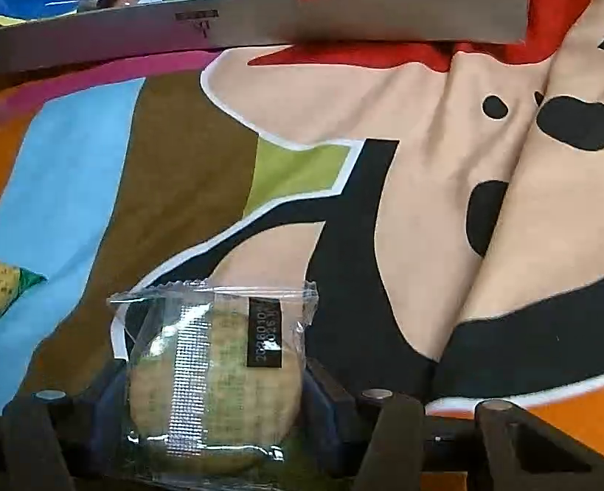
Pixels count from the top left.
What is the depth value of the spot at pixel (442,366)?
15.5 cm

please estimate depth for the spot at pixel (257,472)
12.3 cm

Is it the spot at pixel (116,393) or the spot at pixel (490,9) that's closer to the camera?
the spot at pixel (116,393)

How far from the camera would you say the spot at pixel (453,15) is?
26.9 cm

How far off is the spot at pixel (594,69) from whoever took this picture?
24.2 cm

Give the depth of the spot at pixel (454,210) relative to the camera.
23.4 cm

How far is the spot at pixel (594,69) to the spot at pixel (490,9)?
6.3 cm

